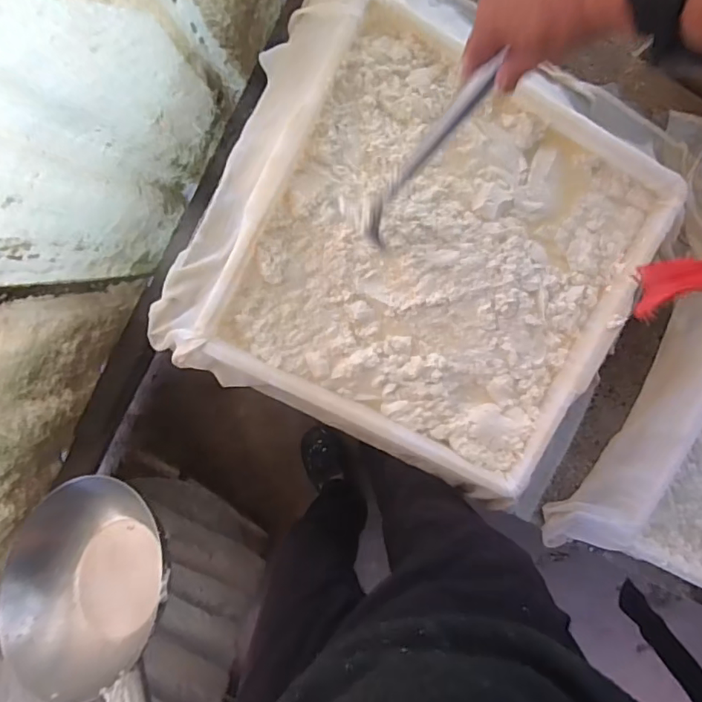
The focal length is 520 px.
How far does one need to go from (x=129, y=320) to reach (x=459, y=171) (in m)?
0.741

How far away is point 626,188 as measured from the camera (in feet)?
2.243

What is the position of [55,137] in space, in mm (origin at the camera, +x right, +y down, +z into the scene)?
(-334, -245, 618)

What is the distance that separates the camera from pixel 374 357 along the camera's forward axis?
68.1 centimetres

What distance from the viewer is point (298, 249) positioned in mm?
673

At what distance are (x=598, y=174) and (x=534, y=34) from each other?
470mm

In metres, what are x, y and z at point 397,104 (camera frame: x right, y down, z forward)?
(0.061, -0.318, 0.653)

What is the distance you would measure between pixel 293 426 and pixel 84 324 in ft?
1.693

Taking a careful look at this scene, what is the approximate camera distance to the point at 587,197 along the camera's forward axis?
684mm

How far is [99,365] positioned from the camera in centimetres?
108.8

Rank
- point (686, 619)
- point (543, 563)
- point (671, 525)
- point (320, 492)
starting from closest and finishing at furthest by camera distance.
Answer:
point (671, 525)
point (320, 492)
point (543, 563)
point (686, 619)

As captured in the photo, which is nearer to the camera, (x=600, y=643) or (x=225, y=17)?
(x=225, y=17)

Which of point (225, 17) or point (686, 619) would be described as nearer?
point (225, 17)

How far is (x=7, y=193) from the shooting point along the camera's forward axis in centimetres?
55.5

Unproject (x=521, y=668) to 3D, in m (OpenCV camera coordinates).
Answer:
(0.110, 0.202, 0.326)

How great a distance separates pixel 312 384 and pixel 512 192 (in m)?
0.371

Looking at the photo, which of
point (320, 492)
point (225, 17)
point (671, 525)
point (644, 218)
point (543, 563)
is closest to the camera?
point (644, 218)

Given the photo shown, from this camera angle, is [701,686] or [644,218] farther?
[644,218]

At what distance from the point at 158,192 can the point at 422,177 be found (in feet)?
1.710

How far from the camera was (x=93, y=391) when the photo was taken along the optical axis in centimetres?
112.5

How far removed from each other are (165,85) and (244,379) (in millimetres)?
441

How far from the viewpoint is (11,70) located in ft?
1.583

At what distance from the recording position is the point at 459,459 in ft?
2.307
